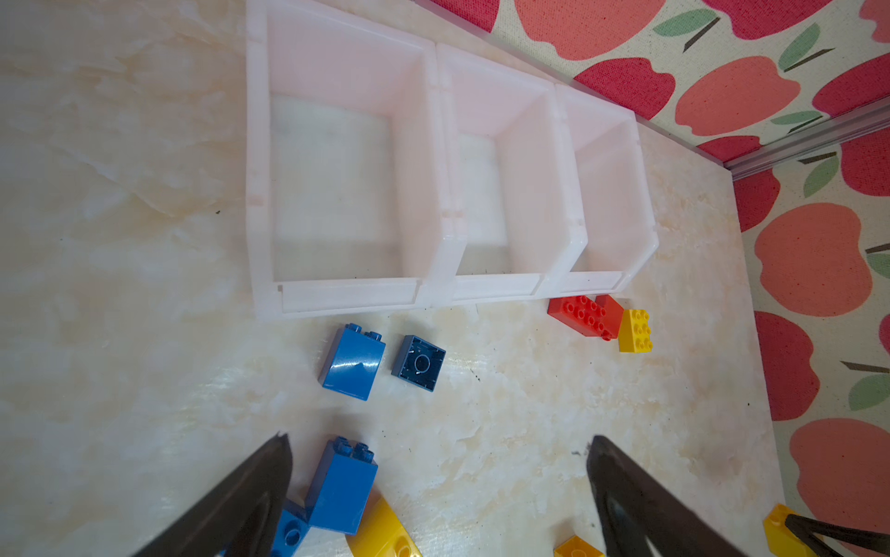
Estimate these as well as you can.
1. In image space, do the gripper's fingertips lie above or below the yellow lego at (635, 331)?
Below
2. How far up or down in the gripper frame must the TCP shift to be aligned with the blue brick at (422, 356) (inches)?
Down 3.0 inches
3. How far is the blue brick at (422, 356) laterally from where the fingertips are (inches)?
Left 0.5 inches
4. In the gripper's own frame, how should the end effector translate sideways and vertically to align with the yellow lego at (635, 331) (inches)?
Right 9.0 inches / down 5.2 inches
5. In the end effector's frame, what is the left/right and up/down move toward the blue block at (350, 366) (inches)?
Left 2.4 inches / down 2.3 inches
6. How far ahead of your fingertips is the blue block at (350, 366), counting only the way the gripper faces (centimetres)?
Approx. 9.8 centimetres
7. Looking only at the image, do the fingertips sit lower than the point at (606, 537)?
No
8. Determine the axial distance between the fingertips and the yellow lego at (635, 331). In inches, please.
Approx. 9.2 inches
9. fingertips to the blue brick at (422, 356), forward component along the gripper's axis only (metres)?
Approx. 0.129 metres
